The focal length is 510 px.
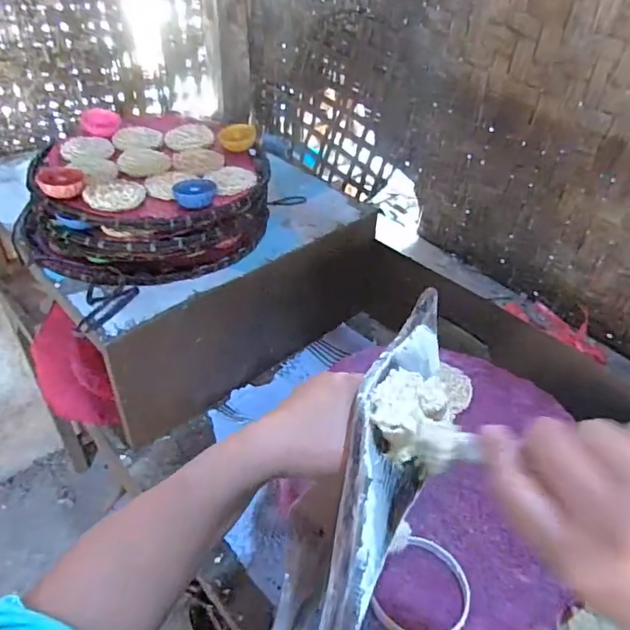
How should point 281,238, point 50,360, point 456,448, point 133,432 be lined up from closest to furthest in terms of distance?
1. point 456,448
2. point 133,432
3. point 281,238
4. point 50,360

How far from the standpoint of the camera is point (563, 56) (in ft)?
2.449

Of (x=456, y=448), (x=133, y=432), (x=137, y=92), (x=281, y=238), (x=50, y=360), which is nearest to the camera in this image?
(x=456, y=448)

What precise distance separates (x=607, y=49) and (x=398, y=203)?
1.923ft

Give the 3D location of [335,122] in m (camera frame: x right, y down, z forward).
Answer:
(0.045, -0.447, 1.155)

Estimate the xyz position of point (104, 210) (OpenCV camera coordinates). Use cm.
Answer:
(-28.3, -14.2, 66.8)

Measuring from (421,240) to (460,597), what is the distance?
0.784 meters

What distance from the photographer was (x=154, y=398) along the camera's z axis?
2.466ft

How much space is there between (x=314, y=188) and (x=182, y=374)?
1.417 feet

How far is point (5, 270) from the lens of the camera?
43.65 inches

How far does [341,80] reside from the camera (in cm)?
113.2

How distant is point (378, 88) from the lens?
104.9 centimetres

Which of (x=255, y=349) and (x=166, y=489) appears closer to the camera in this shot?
(x=166, y=489)

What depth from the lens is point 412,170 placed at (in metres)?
1.081

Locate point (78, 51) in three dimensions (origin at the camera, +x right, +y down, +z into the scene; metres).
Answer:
(-0.568, -0.635, 1.184)

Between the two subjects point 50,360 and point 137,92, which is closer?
point 50,360

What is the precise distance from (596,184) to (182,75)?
42.42 inches

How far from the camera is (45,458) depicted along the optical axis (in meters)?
1.566

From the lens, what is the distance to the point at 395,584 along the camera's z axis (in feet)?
1.525

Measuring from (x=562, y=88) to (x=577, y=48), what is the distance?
57 mm

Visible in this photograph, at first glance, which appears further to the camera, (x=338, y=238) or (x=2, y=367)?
(x=2, y=367)

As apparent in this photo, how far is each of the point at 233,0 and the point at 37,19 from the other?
1.490ft

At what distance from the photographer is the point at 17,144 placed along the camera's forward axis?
119.8 cm
